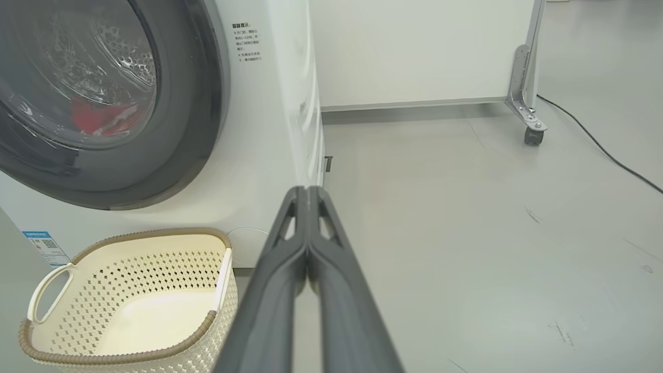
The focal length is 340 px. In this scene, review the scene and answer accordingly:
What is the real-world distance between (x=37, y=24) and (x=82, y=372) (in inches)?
16.82

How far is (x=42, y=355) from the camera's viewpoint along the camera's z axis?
13.53 inches

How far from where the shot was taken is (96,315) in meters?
0.489

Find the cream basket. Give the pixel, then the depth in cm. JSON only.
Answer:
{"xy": [130, 365], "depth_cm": 35.6}

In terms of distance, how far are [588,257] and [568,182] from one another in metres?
0.198

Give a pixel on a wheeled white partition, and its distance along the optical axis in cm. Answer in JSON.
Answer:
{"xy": [424, 9], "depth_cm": 80.8}

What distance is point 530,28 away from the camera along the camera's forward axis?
0.844m

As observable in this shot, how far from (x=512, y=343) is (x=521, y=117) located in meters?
0.584

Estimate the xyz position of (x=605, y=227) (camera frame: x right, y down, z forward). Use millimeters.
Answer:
(449, 67, 601)

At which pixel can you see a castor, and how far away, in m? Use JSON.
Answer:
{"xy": [534, 136], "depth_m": 0.819}

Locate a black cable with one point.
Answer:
(636,174)

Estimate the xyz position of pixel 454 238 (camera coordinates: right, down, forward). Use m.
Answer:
(0.209, 0.088, 0.615)

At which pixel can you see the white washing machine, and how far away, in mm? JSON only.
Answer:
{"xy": [273, 119], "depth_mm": 388}

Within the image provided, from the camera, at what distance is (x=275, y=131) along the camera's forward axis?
398 mm

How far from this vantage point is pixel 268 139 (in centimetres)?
40.6

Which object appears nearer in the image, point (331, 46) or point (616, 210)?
point (616, 210)

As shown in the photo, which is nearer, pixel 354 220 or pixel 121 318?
pixel 121 318

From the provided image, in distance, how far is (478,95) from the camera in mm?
941

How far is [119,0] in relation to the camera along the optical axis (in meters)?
0.315

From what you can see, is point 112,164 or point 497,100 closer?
point 112,164

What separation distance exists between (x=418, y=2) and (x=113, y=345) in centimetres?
92.1

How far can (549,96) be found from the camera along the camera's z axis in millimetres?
999
